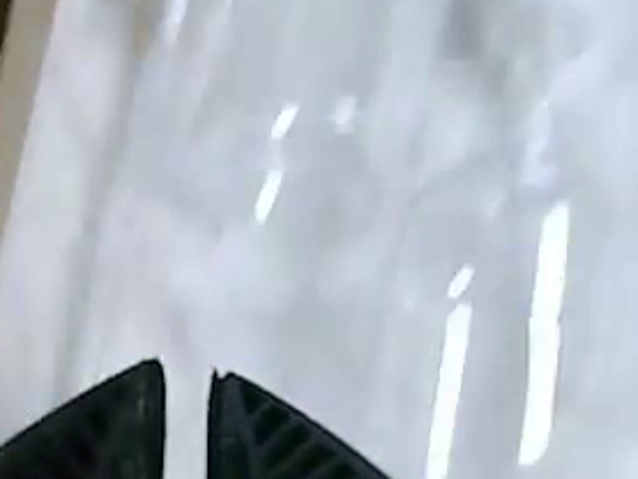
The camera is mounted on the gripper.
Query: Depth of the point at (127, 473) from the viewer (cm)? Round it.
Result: About 12 centimetres.
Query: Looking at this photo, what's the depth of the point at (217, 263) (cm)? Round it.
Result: About 22 centimetres.
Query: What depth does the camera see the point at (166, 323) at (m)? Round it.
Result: About 0.21 metres.
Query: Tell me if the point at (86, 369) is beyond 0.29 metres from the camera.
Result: No.
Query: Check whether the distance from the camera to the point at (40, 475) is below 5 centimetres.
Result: No.
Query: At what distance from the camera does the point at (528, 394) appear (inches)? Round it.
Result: About 8 inches.
